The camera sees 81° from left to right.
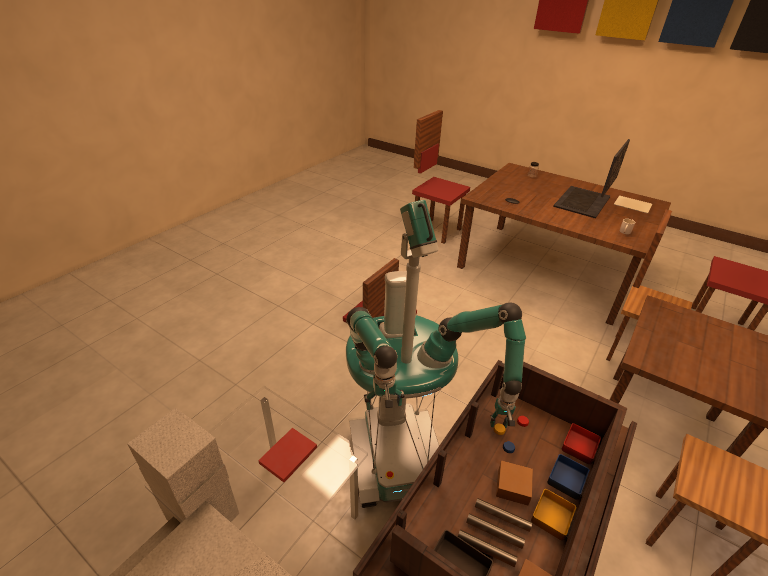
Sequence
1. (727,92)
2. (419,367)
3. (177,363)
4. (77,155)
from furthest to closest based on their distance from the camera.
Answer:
(727,92)
(77,155)
(177,363)
(419,367)

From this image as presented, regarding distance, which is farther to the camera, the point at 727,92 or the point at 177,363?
the point at 727,92

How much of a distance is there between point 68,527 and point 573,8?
19.626 feet

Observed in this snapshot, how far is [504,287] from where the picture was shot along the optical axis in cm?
420.4

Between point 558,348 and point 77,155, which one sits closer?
point 558,348

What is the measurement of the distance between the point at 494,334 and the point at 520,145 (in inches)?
127.46

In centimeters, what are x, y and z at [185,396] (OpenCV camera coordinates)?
(-135.6, 74.1, 308.1)

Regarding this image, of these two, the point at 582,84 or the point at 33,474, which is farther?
the point at 582,84

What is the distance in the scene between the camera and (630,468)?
8.966 feet

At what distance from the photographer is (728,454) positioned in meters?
2.255

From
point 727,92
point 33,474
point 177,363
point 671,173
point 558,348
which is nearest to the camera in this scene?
point 33,474

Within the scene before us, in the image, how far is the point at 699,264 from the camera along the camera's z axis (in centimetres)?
462.0

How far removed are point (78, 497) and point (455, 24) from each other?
19.659 ft

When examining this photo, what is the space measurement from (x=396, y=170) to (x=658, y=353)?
15.134 ft

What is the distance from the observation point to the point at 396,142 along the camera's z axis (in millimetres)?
6925

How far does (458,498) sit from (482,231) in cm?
374.4

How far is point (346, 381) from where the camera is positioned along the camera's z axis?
3228 mm

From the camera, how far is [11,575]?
2181mm

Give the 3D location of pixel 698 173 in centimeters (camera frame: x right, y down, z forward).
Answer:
(341.2, -124.2, 489.2)

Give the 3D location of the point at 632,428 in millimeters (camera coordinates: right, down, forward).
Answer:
(1058, 598, 1919)

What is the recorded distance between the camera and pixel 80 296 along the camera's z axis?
3926 mm

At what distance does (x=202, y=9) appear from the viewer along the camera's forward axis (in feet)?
14.267

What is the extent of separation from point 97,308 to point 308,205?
8.280ft
